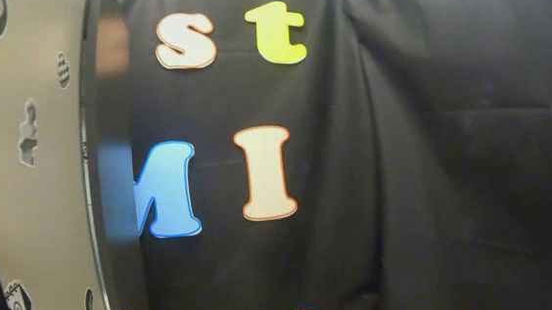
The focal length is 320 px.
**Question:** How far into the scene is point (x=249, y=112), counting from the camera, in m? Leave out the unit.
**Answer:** 0.958

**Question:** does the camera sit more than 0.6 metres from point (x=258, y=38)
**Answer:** Yes

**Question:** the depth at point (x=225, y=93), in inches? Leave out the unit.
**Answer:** 37.1

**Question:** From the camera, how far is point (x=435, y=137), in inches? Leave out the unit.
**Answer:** 32.0

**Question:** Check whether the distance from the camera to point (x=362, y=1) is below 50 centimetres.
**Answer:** No

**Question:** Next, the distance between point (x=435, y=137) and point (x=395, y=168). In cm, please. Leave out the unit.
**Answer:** 17.4

